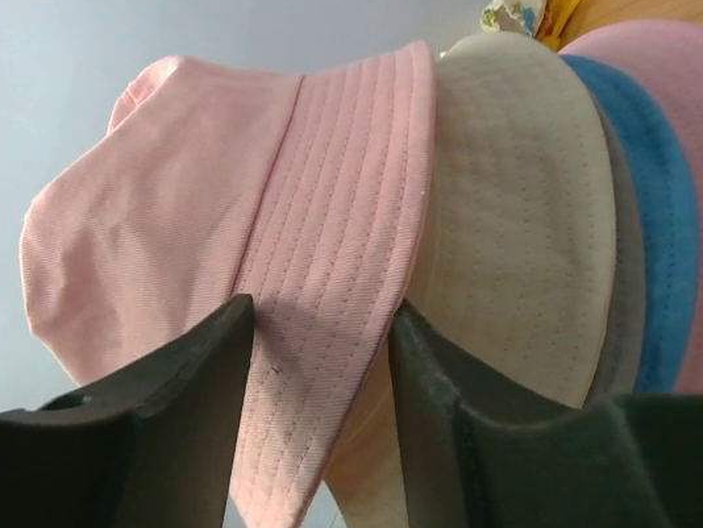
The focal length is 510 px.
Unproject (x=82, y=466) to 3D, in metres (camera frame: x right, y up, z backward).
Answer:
(-0.026, -0.020, -0.050)

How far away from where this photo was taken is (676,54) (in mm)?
190

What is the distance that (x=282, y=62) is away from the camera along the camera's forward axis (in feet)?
2.391

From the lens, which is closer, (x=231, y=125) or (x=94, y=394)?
(x=94, y=394)

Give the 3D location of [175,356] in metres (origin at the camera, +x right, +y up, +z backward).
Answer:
(-0.033, -0.017, -0.097)

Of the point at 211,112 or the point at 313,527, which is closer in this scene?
the point at 211,112

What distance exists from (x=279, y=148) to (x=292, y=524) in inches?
4.46

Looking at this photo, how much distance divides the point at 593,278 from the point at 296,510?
10.5cm

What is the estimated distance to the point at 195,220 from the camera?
0.168m

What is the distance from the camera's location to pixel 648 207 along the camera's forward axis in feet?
0.524

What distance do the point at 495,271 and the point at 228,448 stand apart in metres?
0.091

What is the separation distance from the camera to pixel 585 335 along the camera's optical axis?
0.146m

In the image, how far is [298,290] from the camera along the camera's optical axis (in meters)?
0.144

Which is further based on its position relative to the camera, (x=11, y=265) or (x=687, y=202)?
(x=11, y=265)

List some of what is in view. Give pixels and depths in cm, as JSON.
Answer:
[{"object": "pink brim", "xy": [340, 192], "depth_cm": 15.0}]

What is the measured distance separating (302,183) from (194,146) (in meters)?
0.047

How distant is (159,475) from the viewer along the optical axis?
0.228 ft

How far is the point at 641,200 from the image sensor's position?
162mm
